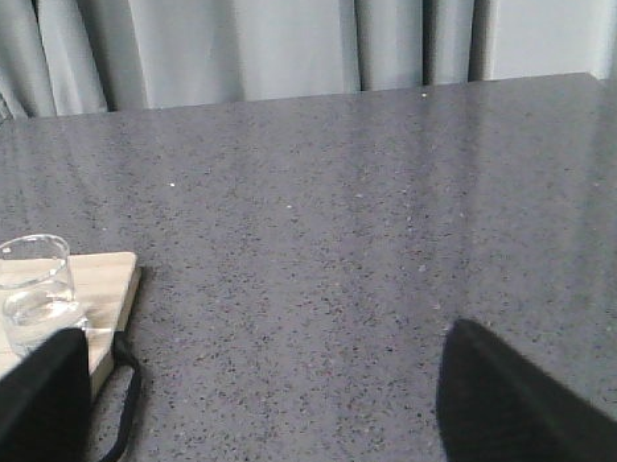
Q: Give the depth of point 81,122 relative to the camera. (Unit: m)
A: 0.718
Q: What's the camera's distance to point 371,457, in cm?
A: 33.2
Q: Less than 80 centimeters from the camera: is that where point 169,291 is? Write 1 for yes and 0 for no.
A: 1
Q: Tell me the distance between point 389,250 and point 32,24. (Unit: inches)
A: 19.2
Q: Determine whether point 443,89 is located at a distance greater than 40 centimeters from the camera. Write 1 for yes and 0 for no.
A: 1
